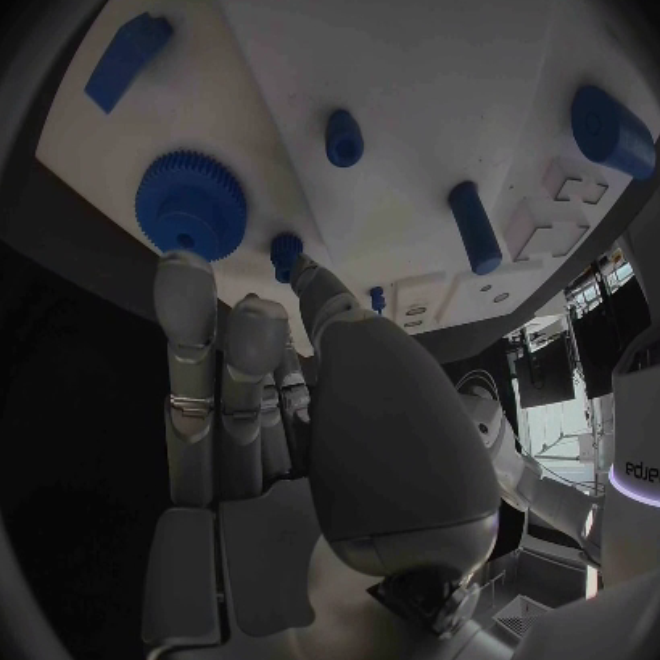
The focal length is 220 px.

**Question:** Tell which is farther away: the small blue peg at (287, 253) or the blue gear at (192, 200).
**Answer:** The small blue peg.

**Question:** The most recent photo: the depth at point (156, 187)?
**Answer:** 7.3 cm.

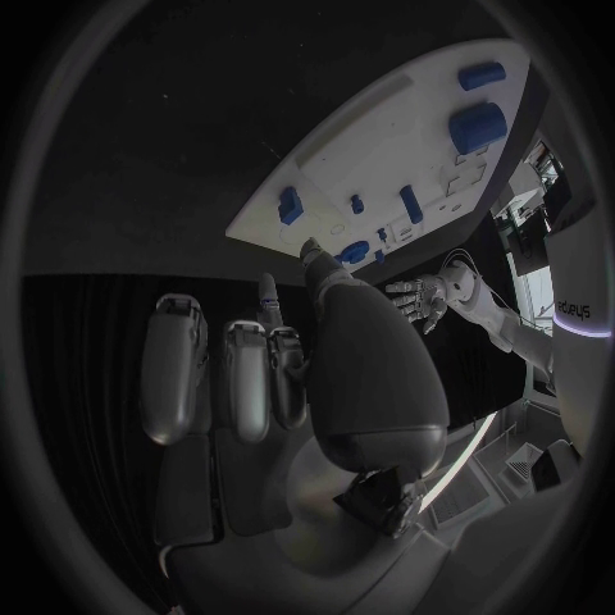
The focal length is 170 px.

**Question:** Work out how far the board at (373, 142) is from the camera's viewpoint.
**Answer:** 11.4 cm.

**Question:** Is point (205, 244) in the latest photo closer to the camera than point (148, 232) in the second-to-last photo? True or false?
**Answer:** False.

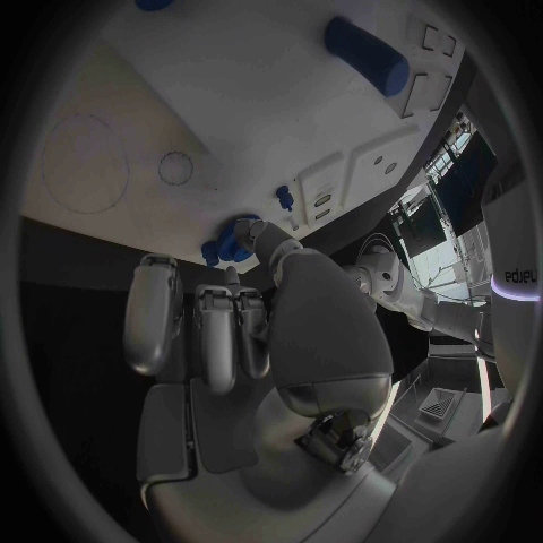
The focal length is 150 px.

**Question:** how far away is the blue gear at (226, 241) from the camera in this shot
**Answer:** 15.9 cm.

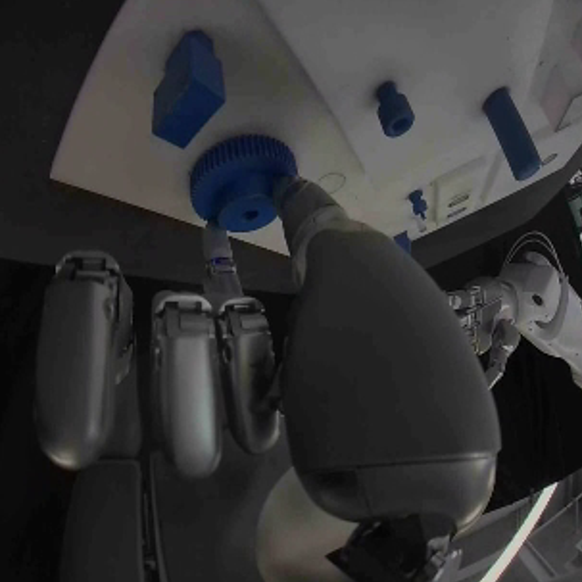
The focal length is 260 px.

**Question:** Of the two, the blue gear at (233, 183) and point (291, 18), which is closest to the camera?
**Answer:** Point (291, 18).

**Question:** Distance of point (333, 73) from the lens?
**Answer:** 7.7 cm.

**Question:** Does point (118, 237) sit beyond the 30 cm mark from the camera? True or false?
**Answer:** False.

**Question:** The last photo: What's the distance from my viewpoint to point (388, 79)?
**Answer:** 8.3 cm.

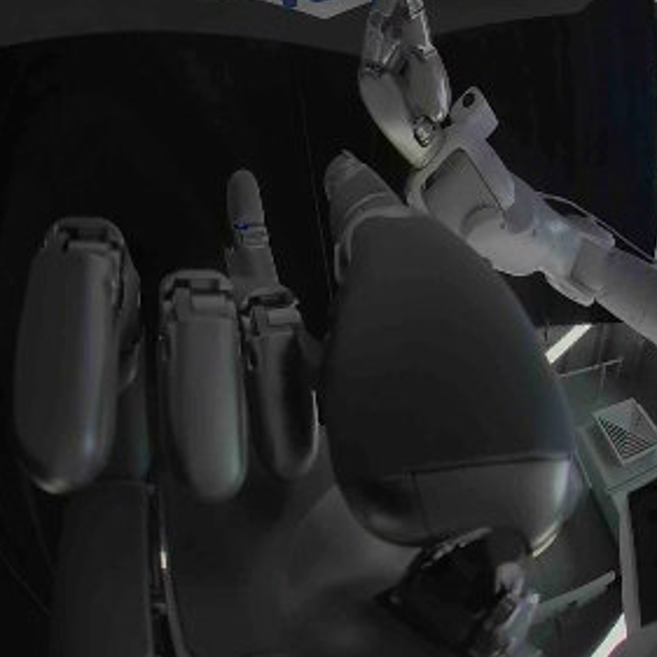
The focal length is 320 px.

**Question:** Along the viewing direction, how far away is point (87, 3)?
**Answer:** 15.8 cm.

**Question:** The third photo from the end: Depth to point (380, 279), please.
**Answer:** 26.4 cm.

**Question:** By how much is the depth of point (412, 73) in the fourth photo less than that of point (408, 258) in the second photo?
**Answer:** 44.8 cm.

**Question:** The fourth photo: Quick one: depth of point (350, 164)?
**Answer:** 15.4 cm.

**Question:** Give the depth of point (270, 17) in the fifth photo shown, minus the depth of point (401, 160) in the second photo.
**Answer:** 20.4 cm.

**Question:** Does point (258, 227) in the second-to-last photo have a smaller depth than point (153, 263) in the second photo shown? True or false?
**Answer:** True.

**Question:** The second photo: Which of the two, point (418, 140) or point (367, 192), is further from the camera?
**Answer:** Point (367, 192).

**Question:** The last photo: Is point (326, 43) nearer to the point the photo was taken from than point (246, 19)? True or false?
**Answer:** False.

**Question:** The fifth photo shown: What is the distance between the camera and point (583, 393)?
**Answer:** 221.8 cm.

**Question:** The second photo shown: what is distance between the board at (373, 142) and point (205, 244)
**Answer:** 21.4 cm.

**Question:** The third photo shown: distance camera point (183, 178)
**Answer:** 9.0 cm.

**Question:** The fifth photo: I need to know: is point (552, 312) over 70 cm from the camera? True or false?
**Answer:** True.

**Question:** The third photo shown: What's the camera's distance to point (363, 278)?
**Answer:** 28.1 cm.

